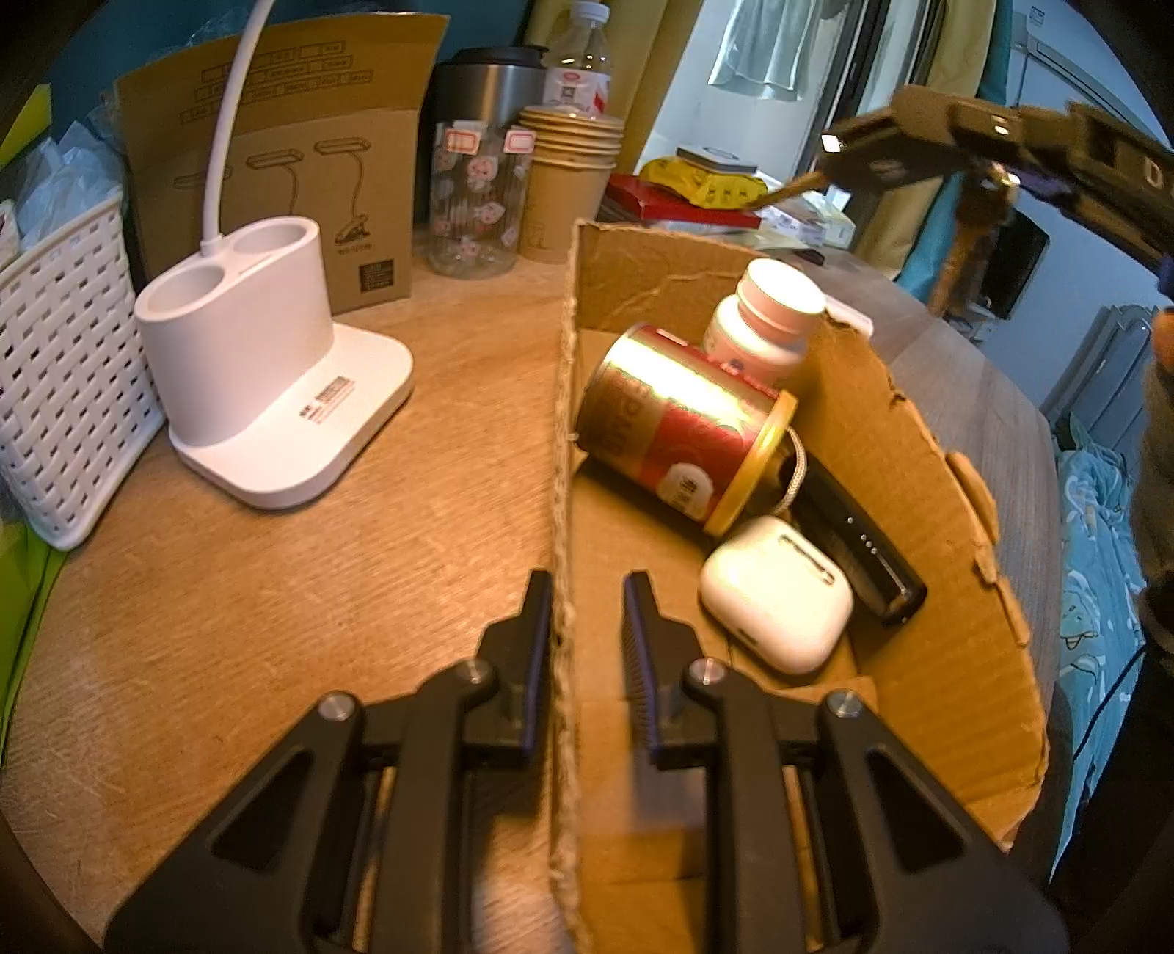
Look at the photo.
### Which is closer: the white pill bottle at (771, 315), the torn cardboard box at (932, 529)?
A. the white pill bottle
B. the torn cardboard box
B

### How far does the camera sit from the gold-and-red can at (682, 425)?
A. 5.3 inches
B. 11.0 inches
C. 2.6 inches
A

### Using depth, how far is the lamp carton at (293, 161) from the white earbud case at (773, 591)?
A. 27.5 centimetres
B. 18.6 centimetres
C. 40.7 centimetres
A

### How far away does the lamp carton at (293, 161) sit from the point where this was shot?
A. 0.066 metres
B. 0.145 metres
B

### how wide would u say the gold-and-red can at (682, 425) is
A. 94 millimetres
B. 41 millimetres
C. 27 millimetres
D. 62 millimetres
D

